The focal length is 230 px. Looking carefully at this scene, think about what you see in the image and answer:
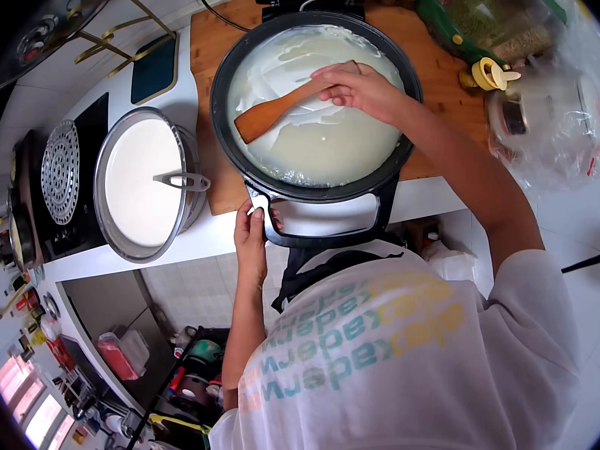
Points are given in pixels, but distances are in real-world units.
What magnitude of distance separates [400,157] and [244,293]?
316mm

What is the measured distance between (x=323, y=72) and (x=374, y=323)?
0.295 metres

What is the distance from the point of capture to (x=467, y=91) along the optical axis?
0.346 meters

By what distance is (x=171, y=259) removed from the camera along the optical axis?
514 mm

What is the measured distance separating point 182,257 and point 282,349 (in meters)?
0.420

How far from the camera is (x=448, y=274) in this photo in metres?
0.720

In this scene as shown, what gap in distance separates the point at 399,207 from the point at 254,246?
0.321 metres

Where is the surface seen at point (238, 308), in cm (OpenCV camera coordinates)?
(-9.4, 12.6, 32.6)

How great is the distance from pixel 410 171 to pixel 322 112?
0.203 metres

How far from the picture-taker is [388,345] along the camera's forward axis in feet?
0.500

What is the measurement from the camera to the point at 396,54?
0.290 meters

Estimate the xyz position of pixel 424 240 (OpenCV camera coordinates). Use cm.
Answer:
(57.3, 7.2, 95.7)

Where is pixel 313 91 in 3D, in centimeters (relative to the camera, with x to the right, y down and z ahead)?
(1.6, -18.0, 27.5)

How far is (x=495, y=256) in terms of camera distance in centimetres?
19.3

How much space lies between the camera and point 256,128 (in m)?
0.331

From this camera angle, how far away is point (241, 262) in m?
0.339

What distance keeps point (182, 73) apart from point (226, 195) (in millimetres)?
330

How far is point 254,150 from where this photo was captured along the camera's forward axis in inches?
14.18
